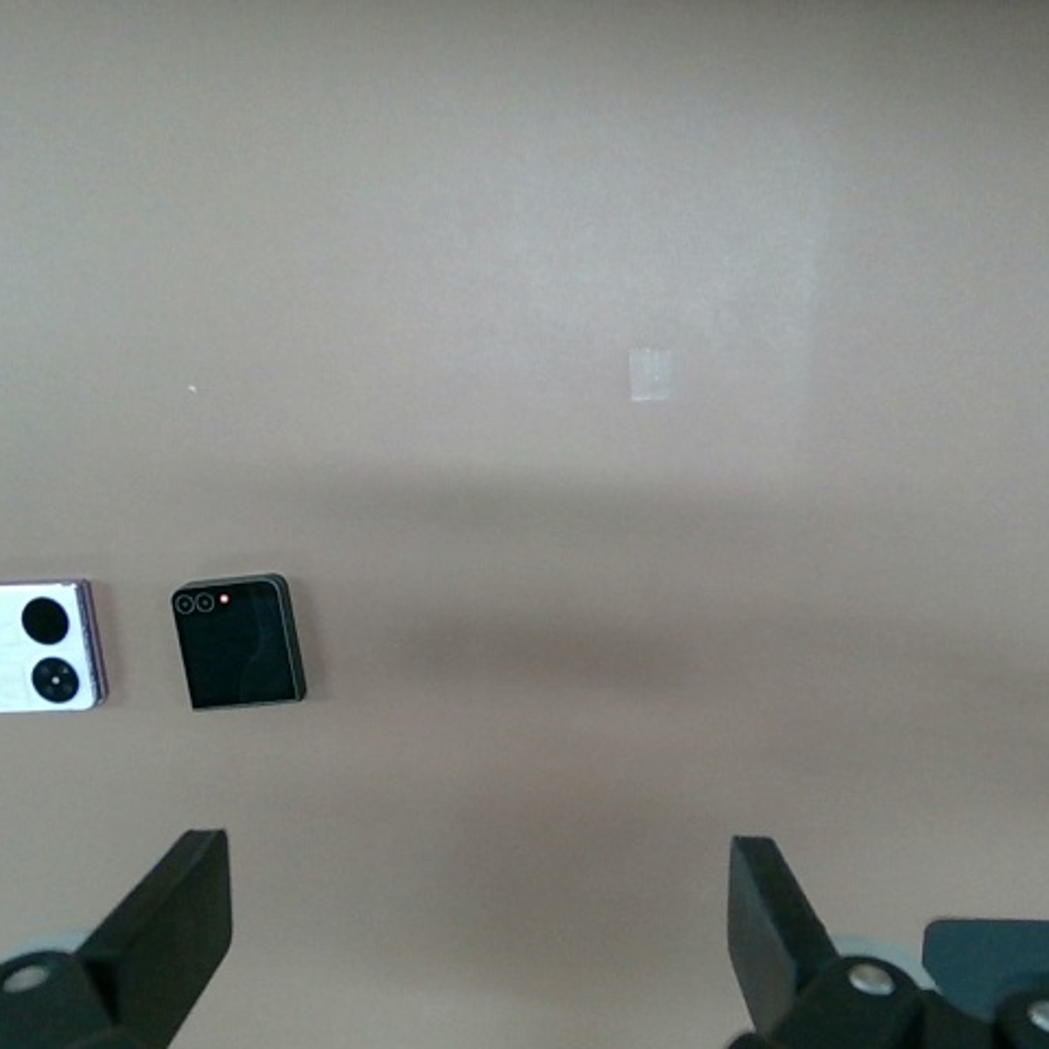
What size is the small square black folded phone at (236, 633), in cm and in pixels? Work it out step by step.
True size ≈ 8.3 cm
Opposite edges: (227, 579), (248, 704)
Size in pixels = √((248 - 227)² + (704 - 579)²) = 127 px
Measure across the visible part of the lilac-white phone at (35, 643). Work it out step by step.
True size ≈ 8.5 cm
Opposite edges: (28, 583), (45, 711)
Size in pixels = √((45 - 28)² + (711 - 583)²) = 129 px
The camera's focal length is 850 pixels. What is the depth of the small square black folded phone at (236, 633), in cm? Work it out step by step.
Depth = focal length · true size / size in pixels = 850 · 8.3 / 127 = 55.6 cm
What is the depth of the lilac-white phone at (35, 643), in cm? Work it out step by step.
Depth = focal length · true size / size in pixels = 850 · 8.5 / 129 = 56.0 cm
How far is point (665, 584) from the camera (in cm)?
52.4
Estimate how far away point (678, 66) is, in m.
0.465
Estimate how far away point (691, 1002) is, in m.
0.580
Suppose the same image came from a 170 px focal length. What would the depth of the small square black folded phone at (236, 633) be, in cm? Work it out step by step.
Depth = focal length · true size / size in pixels = 170 · 8.3 / 127 = 11.1 cm
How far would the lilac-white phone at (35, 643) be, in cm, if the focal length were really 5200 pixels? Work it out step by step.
Depth = focal length · true size / size in pixels = 5200 · 8.5 / 129 = 342.6 cm
